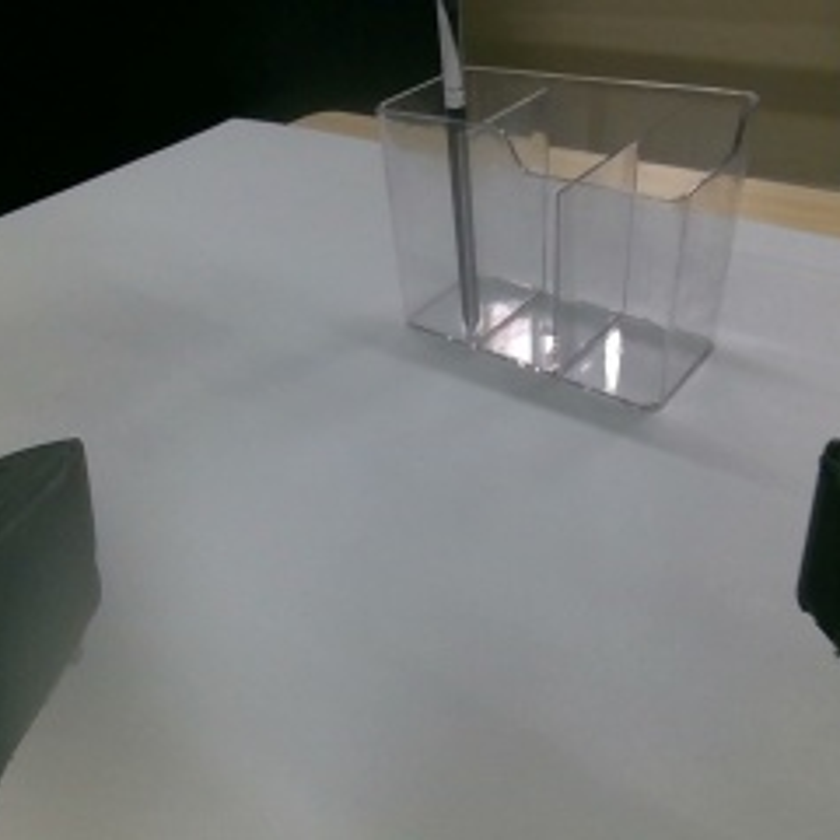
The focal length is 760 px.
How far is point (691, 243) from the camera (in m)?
0.249
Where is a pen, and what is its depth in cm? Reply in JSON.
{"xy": [456, 110], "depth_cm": 27.9}
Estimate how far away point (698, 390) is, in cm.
29.3
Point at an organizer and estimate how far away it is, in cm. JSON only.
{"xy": [565, 194], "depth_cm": 25.3}
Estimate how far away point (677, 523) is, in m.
0.243
